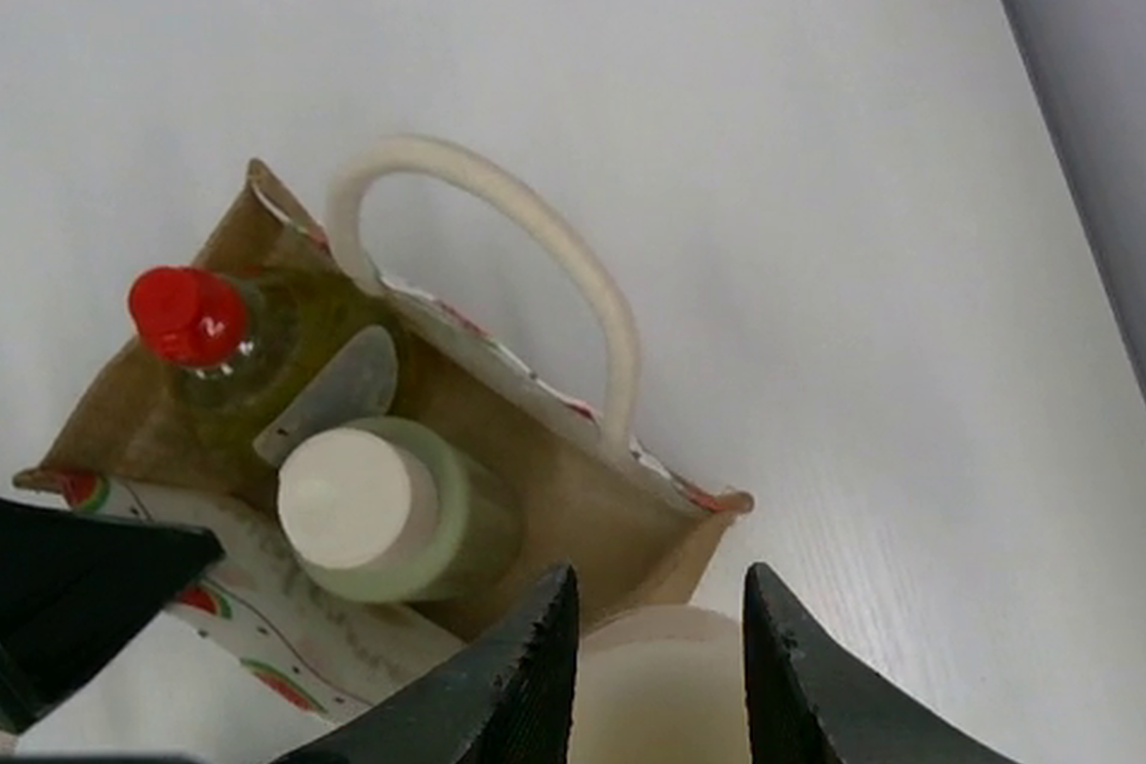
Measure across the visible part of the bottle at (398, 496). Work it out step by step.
True size ≈ 6.8 cm
Endpoints: (398, 419), (398, 601)
Apparent size = 601 - 419 = 182 px
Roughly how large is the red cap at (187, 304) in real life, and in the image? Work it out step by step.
True size ≈ 2.9 cm
Endpoints: (187, 267), (187, 363)
Apparent size = 363 - 267 = 96 px
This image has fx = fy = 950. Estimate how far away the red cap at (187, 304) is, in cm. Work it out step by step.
Depth = focal length × true size / apparent size = 950 × 2.9 / 96 = 28.7 cm
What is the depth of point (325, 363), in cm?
35.7
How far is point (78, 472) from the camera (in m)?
0.33
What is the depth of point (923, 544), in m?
0.47
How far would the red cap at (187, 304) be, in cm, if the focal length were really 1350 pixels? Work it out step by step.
Depth = focal length × true size / apparent size = 1350 × 2.9 / 96 = 40.8 cm
